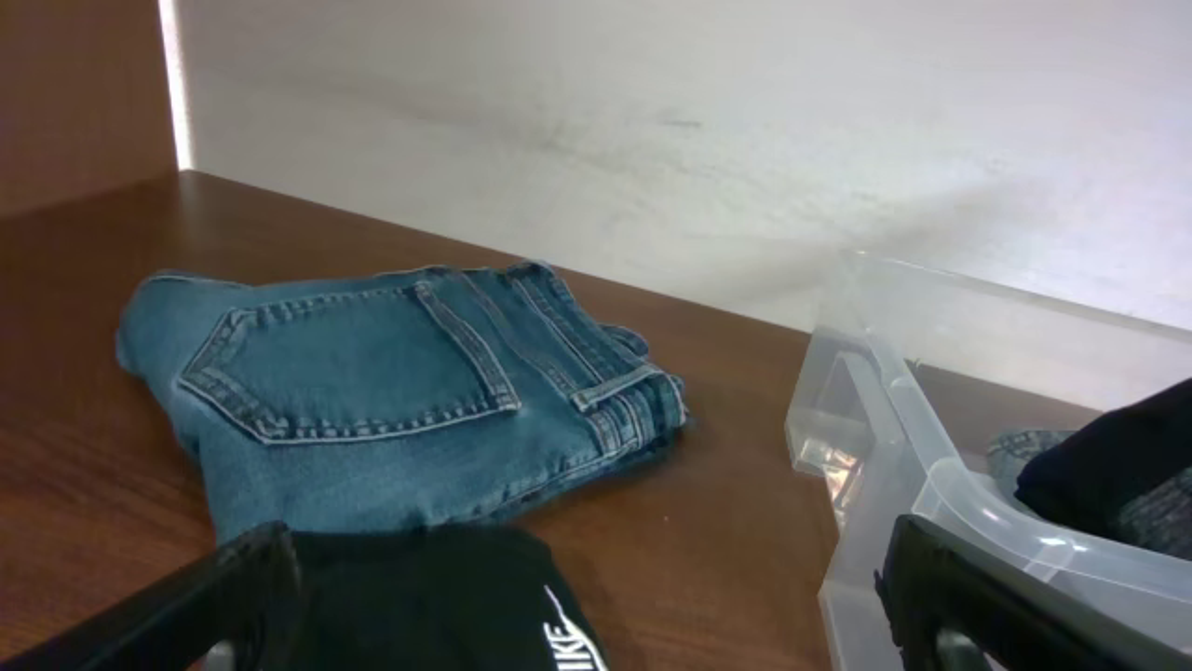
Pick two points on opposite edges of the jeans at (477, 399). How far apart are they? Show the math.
Physical span: about 28.0 cm
Edge pixels: (162, 408), (680, 394)
Span in the image = sqrt((680 - 162)^2 + (408 - 394)^2) = 518 px
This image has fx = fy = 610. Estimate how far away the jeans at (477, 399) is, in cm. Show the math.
Distance = focal length * physical span / span in the image = 610 * 28.0 / 518 = 33.0 cm
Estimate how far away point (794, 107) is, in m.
0.534
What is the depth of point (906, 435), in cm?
24.4
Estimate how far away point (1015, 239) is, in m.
0.546
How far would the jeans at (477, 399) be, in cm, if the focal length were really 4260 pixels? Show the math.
Distance = focal length * physical span / span in the image = 4260 * 28.0 / 518 = 230.3 cm
